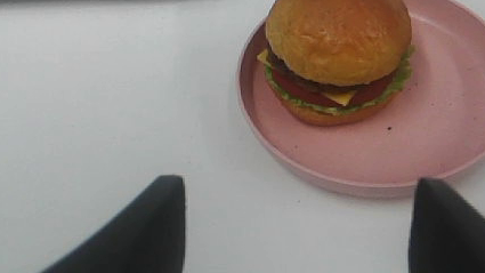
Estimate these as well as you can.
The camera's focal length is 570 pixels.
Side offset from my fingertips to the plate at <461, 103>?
11.9 cm to the right, more or less.
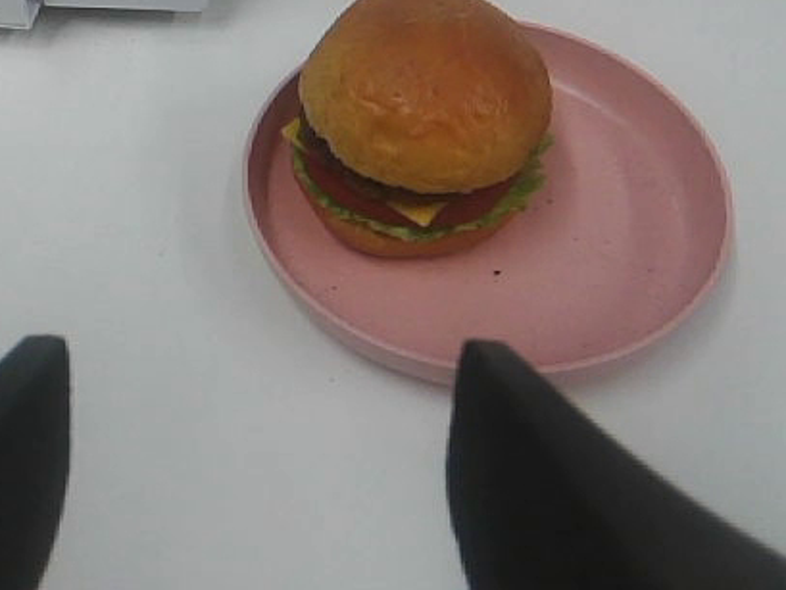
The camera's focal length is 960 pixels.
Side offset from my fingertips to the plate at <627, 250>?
15.3 cm to the right, more or less.
